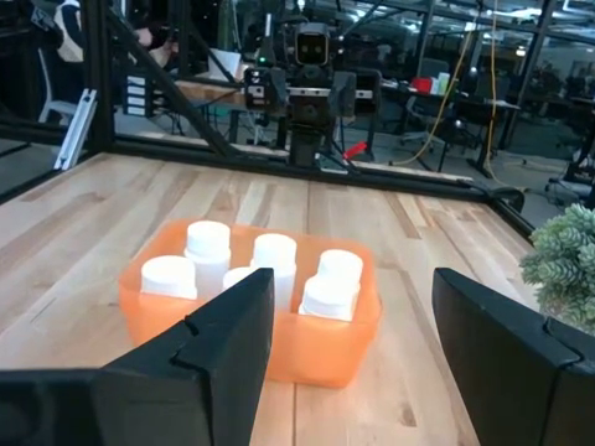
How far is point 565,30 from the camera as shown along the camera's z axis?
3525 millimetres

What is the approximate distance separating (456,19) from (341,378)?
406.7cm

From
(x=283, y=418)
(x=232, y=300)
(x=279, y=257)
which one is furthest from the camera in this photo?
(x=279, y=257)

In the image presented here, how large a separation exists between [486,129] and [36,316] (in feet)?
13.553

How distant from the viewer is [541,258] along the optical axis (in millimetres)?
374

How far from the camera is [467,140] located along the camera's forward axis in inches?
150.97

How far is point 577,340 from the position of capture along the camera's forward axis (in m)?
0.062

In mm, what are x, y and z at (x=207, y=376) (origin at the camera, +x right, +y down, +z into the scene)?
(-14, 24, 64)

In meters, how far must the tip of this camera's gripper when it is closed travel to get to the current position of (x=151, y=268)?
0.219

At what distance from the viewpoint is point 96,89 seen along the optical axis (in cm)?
71.0

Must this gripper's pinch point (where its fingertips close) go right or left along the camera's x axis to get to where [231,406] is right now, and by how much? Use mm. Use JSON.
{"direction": "left", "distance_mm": 30}

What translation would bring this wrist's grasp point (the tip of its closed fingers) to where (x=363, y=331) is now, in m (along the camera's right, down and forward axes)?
(0.028, 0.056, 0.165)

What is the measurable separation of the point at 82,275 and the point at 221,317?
38.1 centimetres

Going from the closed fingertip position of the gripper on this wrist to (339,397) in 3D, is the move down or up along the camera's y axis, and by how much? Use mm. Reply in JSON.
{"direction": "down", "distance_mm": 113}

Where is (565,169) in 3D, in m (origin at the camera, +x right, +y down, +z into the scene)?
(2.790, -0.560, 3.979)

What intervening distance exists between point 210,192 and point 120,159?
203mm

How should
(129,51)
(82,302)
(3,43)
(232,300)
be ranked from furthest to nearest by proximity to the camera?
(3,43) > (129,51) > (82,302) > (232,300)

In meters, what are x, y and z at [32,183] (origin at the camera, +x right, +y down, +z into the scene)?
(-0.370, -0.055, 0.587)

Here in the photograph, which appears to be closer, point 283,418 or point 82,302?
point 283,418

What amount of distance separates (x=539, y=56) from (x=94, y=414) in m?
4.547

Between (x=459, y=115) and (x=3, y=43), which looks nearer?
(x=3, y=43)

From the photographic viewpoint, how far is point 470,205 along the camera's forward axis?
757 mm

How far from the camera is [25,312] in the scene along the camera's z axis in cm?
34.8

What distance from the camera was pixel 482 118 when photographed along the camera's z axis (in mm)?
3741

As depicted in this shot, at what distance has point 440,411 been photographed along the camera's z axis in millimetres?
300

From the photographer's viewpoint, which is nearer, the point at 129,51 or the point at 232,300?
the point at 232,300

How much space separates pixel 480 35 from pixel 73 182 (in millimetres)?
3943
